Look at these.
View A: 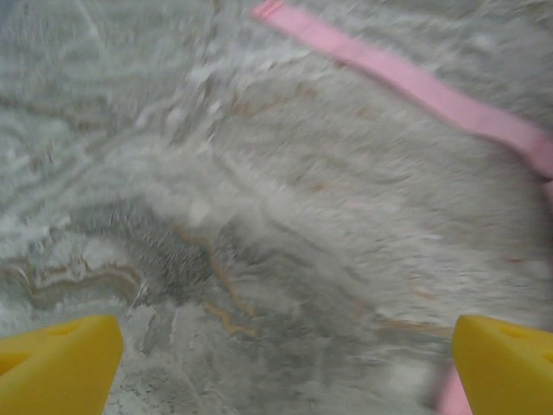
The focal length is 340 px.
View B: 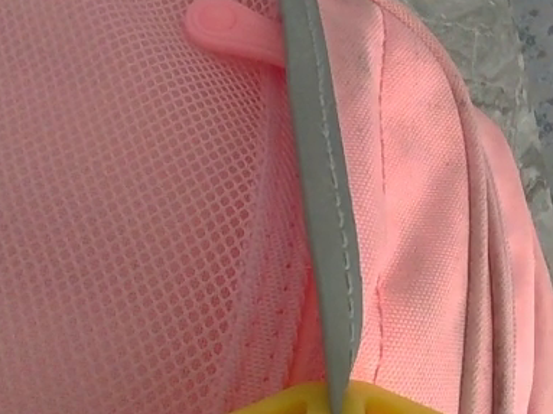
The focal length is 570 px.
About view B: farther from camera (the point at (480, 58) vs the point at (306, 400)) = the point at (480, 58)
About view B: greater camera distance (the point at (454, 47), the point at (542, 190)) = the point at (542, 190)
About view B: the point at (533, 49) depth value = 28.2 in
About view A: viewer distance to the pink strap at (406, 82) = 8.7 in
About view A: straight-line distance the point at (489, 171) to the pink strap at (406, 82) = 3.0 in
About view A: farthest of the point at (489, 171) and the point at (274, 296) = the point at (489, 171)
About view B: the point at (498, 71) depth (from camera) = 24.4 in
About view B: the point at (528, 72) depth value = 28.7 in
